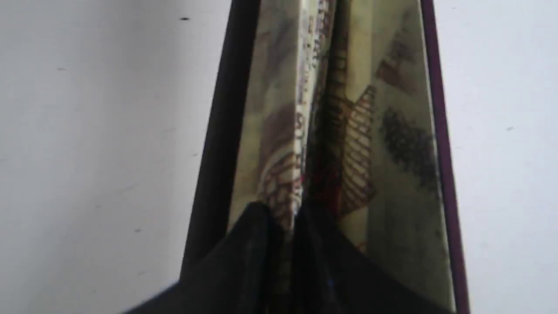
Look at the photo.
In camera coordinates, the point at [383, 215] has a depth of 122mm.
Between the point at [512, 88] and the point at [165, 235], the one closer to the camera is the point at [165, 235].
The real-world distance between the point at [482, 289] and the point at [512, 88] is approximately 131mm.
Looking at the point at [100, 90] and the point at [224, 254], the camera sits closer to the point at [224, 254].
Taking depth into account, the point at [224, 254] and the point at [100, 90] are 180mm apart.
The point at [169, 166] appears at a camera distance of 226mm.
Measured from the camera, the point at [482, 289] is 244mm away.
